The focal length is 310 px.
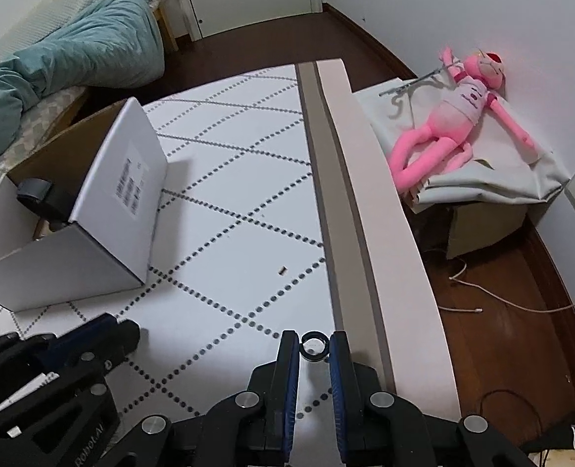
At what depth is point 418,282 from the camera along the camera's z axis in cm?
15.1

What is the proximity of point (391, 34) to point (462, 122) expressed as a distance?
2.440 feet

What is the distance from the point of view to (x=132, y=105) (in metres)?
0.185

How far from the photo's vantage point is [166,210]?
0.215 meters

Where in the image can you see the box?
(69,243)

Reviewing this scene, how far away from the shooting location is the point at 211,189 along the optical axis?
21.7cm

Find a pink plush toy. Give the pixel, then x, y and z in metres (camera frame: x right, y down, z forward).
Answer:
(450, 119), at (0.326, -0.243, 0.535)

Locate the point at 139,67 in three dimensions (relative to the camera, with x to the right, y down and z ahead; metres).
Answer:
(-0.586, -0.657, 0.966)

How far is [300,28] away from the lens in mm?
1545

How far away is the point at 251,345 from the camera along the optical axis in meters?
0.148

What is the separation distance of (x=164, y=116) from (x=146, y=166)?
0.129m

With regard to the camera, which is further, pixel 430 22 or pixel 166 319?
pixel 430 22

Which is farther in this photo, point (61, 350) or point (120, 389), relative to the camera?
point (120, 389)

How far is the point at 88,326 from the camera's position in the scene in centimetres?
13.9

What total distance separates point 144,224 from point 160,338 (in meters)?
0.077

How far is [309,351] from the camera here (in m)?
0.125

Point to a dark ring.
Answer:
(314, 347)

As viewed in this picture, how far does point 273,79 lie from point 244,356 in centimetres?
27.4

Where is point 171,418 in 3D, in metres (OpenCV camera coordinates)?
(-0.064, 0.095, 0.131)
